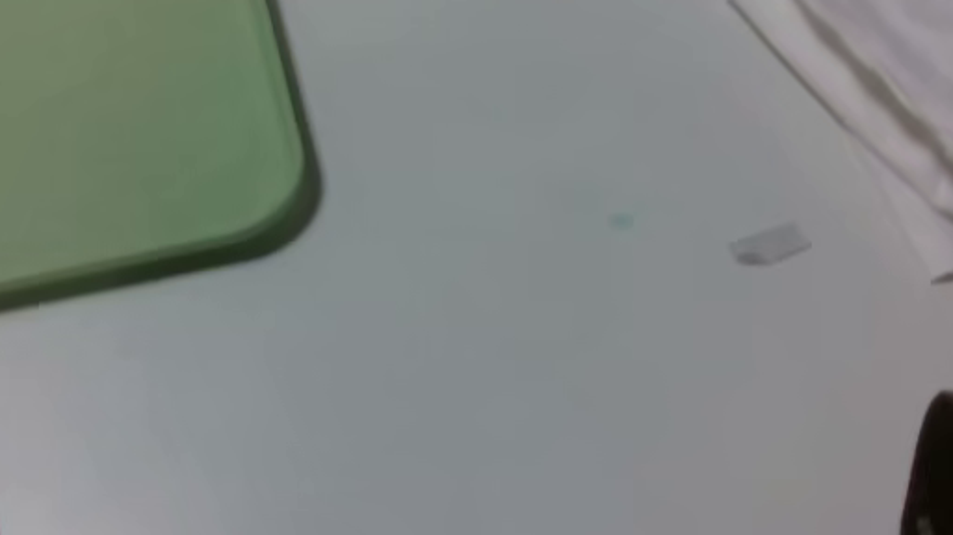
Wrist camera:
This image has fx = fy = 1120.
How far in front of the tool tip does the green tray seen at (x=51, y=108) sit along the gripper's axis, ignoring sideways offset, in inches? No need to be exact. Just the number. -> 12
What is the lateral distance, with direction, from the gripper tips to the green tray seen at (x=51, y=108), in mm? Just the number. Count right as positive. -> -138
